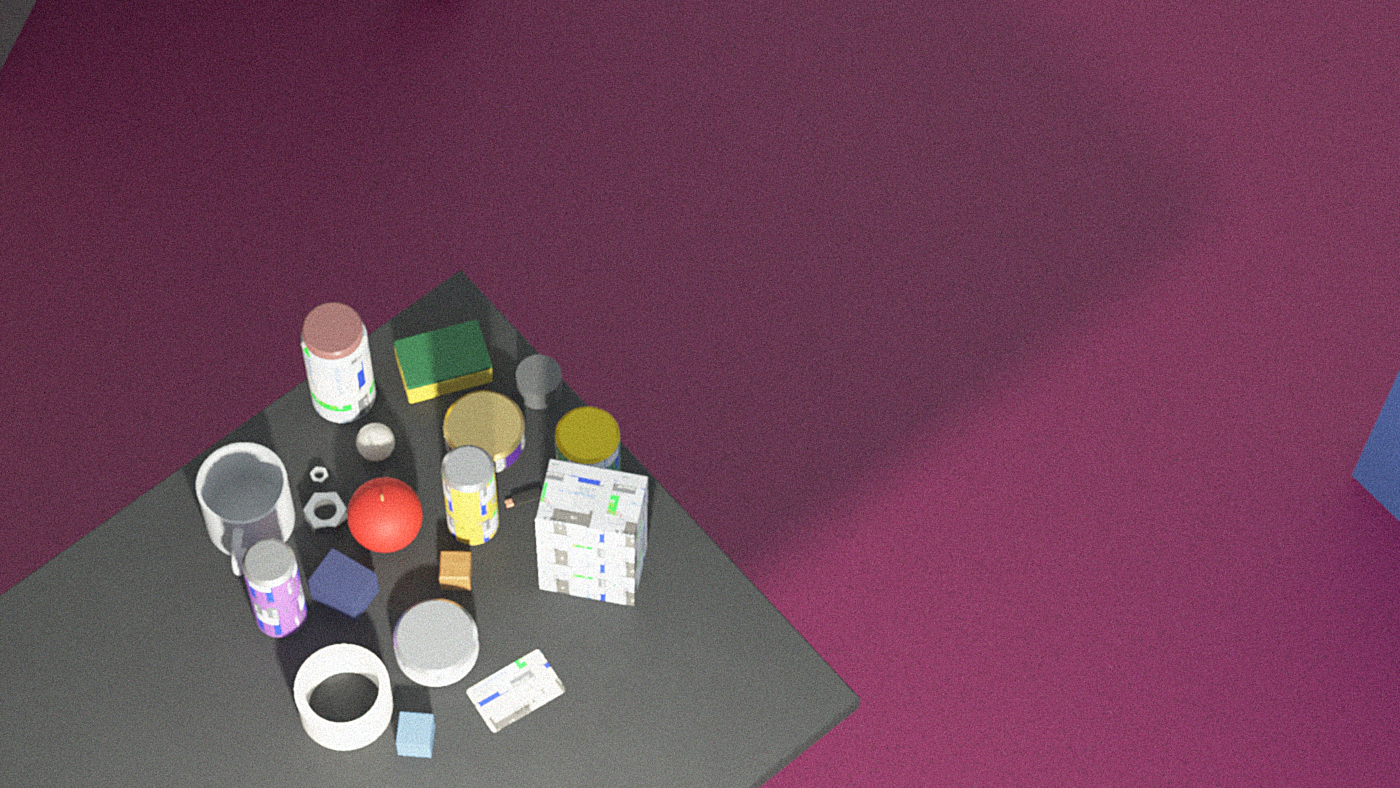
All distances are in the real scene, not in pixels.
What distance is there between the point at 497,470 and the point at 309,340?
0.817ft

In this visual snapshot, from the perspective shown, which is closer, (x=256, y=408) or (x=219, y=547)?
(x=219, y=547)

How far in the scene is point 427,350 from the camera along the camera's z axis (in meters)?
3.369

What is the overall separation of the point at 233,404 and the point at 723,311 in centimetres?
69.1

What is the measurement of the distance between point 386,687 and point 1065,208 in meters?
1.691

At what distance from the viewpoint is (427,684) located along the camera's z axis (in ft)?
10.578

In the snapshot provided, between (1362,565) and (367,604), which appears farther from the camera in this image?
(1362,565)

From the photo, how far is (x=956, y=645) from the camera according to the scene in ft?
13.849

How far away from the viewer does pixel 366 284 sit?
4.458m

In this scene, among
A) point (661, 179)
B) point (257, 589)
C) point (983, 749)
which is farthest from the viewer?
point (661, 179)

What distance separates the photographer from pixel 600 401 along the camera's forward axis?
438.0 centimetres

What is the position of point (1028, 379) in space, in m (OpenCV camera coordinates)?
(0.456, -0.020, 4.409)

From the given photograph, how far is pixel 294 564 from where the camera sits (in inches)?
123.91

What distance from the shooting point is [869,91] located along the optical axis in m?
4.623

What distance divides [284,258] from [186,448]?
0.322 m

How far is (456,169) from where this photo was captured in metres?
4.548

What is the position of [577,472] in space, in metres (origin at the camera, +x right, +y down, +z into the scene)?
(-0.122, 0.078, 3.159)
